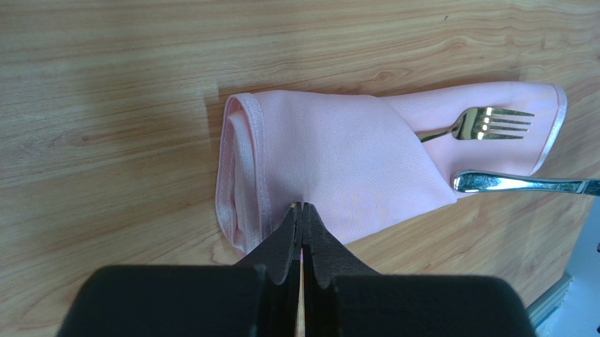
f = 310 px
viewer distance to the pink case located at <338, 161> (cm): 15
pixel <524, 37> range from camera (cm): 23
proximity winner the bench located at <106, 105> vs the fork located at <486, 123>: bench
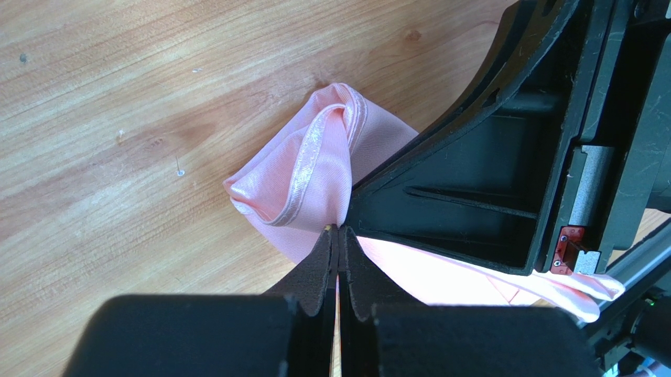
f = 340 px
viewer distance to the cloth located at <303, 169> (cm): 14
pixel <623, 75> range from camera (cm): 10
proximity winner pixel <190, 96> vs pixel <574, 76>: pixel <574, 76>
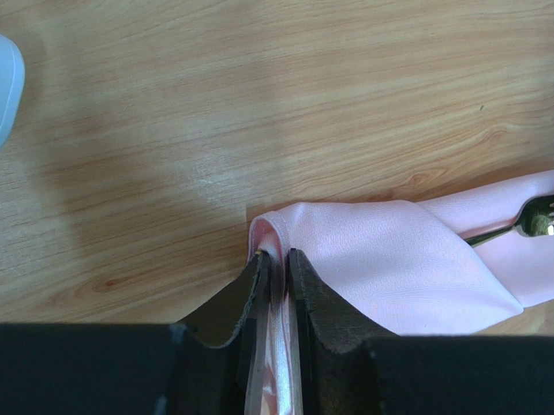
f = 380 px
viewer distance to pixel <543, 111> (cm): 22
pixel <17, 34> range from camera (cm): 10
